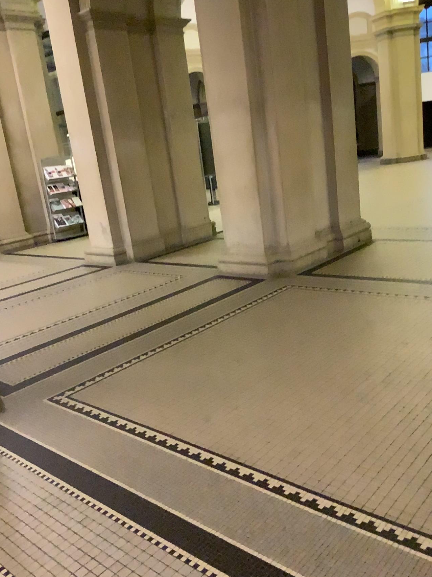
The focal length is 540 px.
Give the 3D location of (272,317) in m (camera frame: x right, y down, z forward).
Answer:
(0.45, 0.23, 4.34)

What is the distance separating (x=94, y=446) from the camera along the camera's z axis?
108 inches

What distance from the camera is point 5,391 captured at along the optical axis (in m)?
3.58

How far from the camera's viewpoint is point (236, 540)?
1.98 m

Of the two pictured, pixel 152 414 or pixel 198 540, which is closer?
pixel 198 540

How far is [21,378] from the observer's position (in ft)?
12.3

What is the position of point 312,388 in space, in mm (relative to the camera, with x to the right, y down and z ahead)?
(547, 566, 3064)

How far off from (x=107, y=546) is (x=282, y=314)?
262 centimetres

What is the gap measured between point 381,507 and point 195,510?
716 millimetres

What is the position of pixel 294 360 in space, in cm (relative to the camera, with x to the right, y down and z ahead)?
(51, 46, 347)

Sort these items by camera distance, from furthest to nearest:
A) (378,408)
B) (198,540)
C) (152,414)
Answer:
(152,414) → (378,408) → (198,540)

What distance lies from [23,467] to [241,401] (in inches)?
46.6

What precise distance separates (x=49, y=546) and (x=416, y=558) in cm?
134

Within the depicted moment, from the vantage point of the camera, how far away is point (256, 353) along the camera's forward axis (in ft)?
12.1

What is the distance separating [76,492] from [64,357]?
1777mm

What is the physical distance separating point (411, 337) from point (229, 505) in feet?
6.44

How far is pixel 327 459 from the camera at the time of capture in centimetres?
238

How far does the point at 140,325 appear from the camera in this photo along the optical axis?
456cm

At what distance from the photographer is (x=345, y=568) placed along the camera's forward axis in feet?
5.87

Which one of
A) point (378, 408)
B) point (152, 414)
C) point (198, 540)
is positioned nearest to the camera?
point (198, 540)

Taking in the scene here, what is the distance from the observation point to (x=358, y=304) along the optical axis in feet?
14.4

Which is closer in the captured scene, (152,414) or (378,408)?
(378,408)
